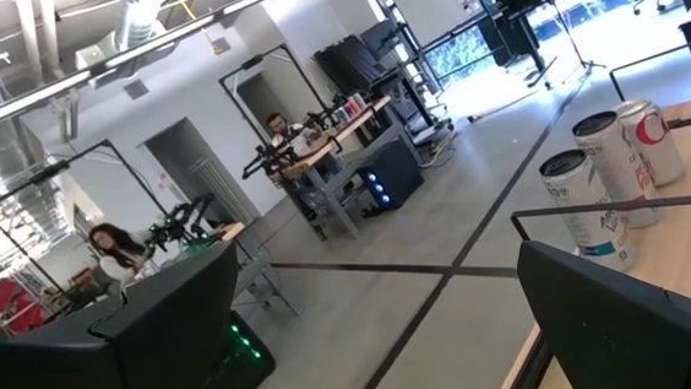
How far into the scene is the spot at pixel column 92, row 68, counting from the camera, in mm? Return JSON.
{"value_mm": 3339}
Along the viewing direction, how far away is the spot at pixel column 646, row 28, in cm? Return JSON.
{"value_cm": 327.1}
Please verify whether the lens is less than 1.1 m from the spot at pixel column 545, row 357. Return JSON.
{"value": true}
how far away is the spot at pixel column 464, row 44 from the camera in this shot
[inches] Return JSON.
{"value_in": 156.8}
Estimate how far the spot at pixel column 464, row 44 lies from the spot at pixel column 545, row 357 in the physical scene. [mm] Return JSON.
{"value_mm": 3976}
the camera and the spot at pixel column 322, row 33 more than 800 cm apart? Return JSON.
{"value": false}
